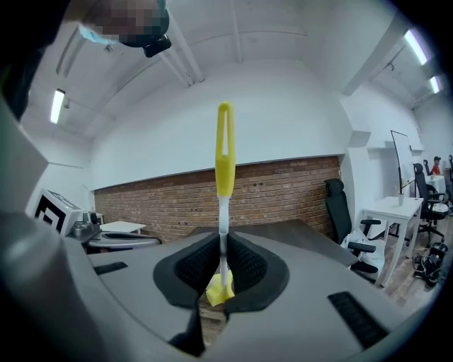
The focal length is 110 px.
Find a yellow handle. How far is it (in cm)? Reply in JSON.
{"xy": [225, 162], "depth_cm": 10.0}
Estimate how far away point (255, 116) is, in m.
1.060
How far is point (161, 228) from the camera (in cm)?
132.2
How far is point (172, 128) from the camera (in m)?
1.255
